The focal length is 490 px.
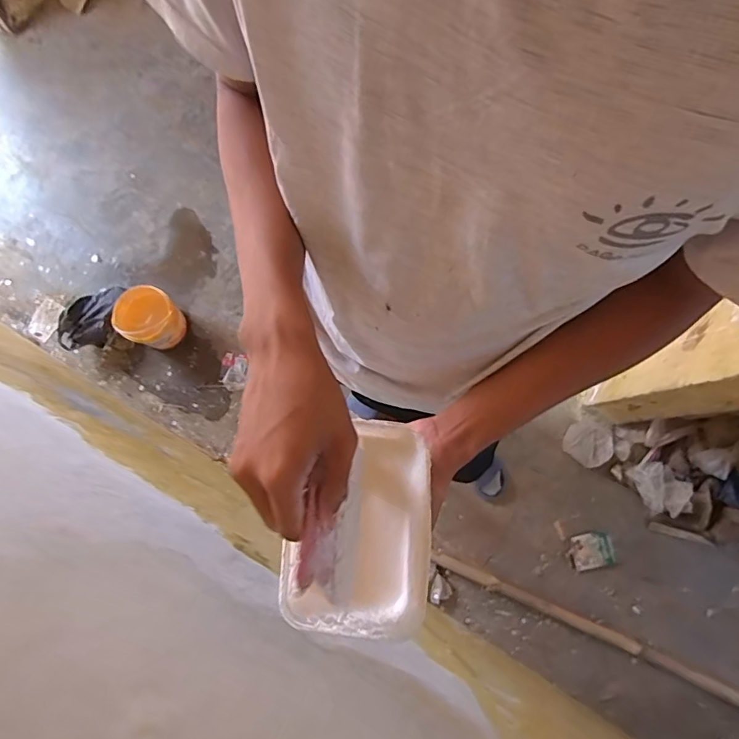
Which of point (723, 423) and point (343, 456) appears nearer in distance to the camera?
point (343, 456)

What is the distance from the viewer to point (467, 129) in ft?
0.74

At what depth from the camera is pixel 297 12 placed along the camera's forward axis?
221 mm

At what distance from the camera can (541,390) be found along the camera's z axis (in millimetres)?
426

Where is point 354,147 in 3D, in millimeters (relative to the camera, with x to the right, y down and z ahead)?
(-8, -123, 267)

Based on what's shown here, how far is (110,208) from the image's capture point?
150.2cm

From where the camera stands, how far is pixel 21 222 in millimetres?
1456

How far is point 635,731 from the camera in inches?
49.15

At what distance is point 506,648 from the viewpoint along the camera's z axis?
1280 mm

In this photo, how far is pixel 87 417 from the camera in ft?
3.37

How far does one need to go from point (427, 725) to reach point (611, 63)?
0.69 metres

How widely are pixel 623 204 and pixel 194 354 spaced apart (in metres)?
1.37

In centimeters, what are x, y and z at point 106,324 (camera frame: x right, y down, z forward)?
(-72.8, -12.4, 134.3)

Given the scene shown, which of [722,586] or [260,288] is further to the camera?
[722,586]

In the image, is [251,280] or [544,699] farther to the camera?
[544,699]

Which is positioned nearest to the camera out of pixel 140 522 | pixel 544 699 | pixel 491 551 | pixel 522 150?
pixel 522 150

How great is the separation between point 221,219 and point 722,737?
195.7 cm

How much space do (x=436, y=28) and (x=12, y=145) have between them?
1786 mm

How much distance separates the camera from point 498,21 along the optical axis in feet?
0.58

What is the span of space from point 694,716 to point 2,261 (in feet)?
7.56

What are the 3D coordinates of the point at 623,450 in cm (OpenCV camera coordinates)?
(71.7, 22.7, 137.0)

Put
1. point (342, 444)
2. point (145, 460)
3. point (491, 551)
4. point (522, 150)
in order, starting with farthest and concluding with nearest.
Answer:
point (491, 551)
point (145, 460)
point (342, 444)
point (522, 150)

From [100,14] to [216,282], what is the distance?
41.94 inches
